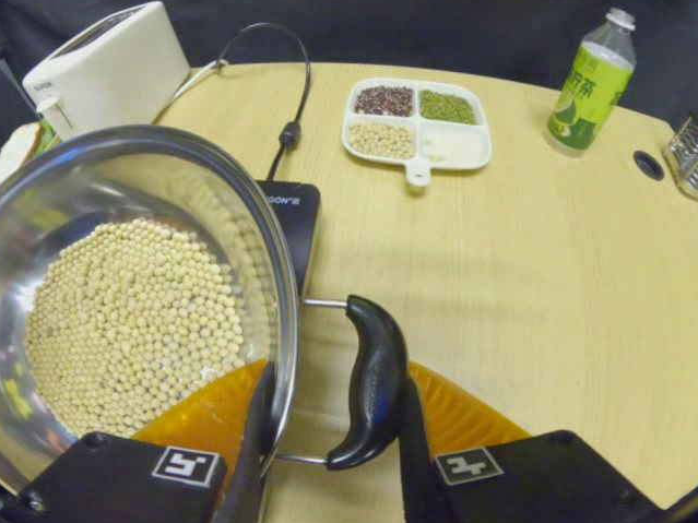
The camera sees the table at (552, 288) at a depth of 26.9 cm.
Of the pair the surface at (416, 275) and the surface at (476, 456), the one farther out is the surface at (416, 275).
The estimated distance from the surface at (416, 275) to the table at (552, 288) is 12.4 cm.
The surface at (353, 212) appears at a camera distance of 31.1 cm.
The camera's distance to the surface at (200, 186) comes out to 18.3 cm.
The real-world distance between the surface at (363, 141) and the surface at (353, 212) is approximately 8.9 cm.
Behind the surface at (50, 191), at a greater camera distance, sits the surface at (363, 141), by 15.1 cm.
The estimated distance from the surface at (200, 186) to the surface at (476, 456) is 19.3 cm.
